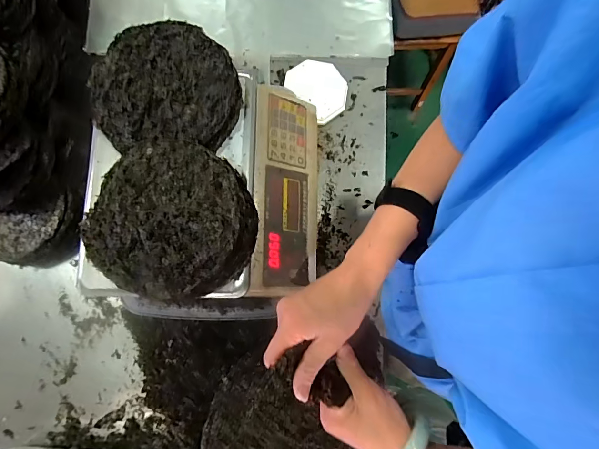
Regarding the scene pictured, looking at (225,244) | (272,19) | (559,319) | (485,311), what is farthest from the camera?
(272,19)

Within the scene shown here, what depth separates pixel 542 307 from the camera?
8.31 inches

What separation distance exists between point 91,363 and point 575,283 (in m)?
0.829

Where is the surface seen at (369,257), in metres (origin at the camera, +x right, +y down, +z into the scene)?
(0.067, 0.032, 0.342)

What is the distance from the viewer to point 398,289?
0.453 meters

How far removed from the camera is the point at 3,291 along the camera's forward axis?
30.22 inches

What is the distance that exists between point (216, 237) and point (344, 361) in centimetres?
21.2

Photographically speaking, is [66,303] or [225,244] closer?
[225,244]

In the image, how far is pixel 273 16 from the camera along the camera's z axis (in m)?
0.819

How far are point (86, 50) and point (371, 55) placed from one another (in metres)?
0.668

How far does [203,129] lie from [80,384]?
0.607 meters

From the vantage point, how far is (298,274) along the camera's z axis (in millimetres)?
549

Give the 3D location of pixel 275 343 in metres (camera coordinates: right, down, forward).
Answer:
(-0.022, 0.109, 0.326)

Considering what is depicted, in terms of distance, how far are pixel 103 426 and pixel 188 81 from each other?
0.681 m

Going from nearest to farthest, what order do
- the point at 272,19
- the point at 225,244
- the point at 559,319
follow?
the point at 559,319
the point at 225,244
the point at 272,19

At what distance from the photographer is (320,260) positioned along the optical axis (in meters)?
0.752

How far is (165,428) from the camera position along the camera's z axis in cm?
70.1

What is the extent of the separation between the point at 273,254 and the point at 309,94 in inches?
16.96

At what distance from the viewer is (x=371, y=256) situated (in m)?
0.342

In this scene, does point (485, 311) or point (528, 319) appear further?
point (485, 311)

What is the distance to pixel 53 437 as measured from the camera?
708 mm

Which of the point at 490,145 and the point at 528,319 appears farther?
the point at 490,145

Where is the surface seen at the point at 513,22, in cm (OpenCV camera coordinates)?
(14.0, -13.2, 23.4)
